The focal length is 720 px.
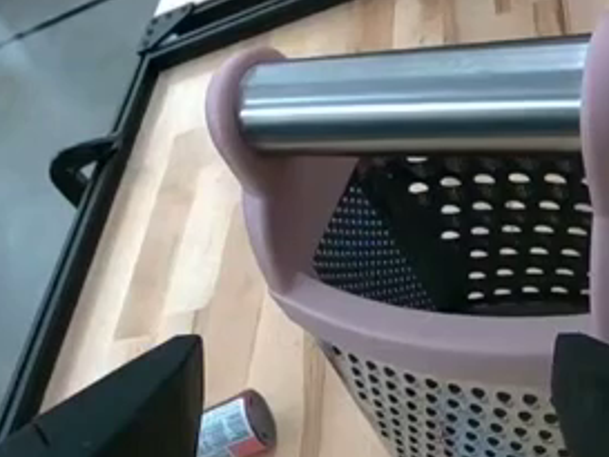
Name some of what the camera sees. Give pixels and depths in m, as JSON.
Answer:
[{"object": "grater", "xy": [456, 424], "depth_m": 0.201}]

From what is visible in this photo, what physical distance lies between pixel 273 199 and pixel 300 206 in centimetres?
1.2

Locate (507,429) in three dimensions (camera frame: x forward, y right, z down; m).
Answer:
(0.191, 0.054, 0.053)

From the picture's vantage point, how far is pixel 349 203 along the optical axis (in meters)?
0.236

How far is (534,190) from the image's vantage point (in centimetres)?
24.2

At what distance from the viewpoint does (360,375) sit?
209mm

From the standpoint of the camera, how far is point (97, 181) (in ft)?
2.220

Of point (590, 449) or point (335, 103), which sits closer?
point (590, 449)

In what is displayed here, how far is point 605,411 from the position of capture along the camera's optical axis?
8.9 cm

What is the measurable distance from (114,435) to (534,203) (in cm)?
20.3

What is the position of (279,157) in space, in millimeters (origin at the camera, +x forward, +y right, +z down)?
(194, -6, -19)

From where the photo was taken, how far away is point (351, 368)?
0.209 meters

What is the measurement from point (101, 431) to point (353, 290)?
0.171 m

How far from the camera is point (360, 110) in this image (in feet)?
0.556

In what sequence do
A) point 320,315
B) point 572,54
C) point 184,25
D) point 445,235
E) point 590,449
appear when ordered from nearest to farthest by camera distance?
point 590,449, point 572,54, point 320,315, point 445,235, point 184,25

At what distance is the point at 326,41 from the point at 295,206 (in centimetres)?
48.8

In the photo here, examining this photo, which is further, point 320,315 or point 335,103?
point 320,315

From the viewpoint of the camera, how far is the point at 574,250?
257 millimetres
